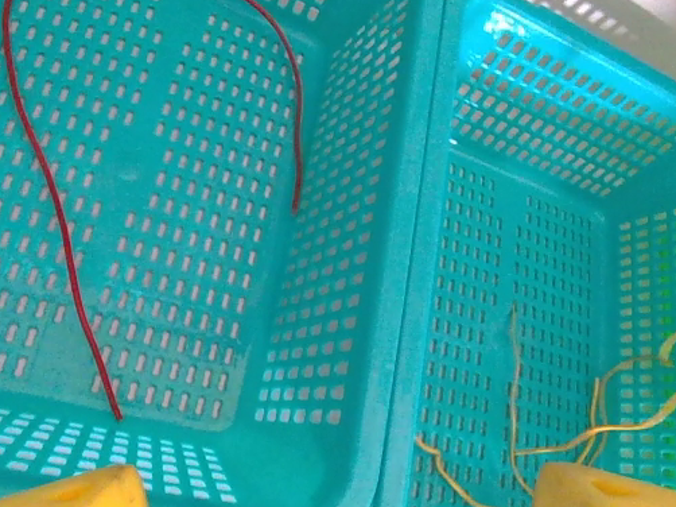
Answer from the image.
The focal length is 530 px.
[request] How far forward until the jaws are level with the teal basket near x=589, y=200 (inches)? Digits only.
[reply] 14.0
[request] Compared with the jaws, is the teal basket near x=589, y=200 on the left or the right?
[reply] right
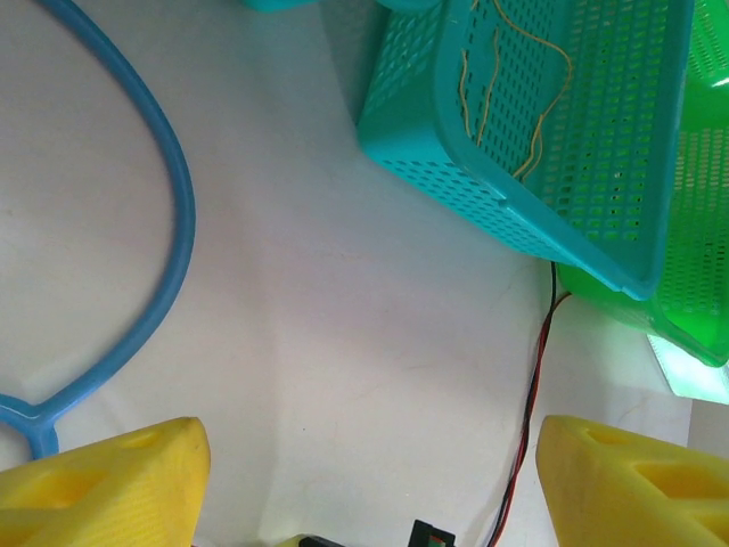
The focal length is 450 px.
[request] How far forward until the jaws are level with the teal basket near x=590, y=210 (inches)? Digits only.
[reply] 11.2
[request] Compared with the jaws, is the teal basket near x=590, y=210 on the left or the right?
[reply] right
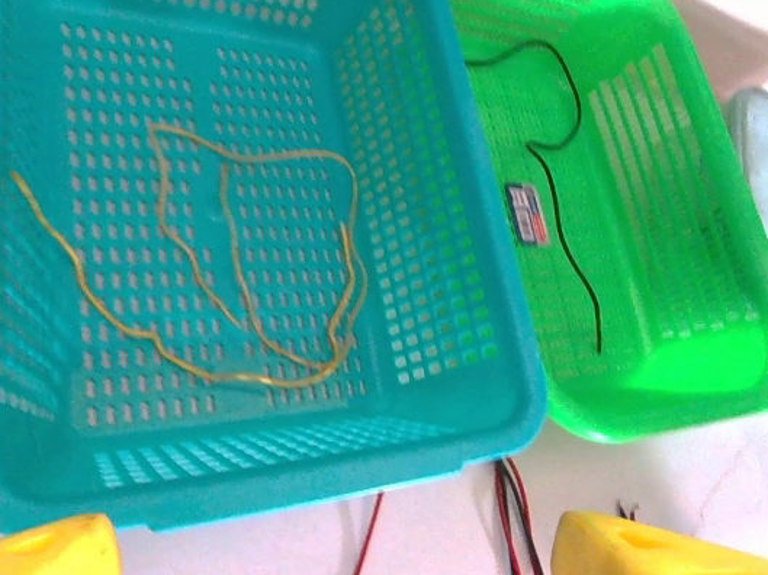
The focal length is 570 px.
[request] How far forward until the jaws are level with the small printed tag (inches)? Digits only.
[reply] 15.7
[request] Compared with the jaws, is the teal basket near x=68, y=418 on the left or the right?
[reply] left
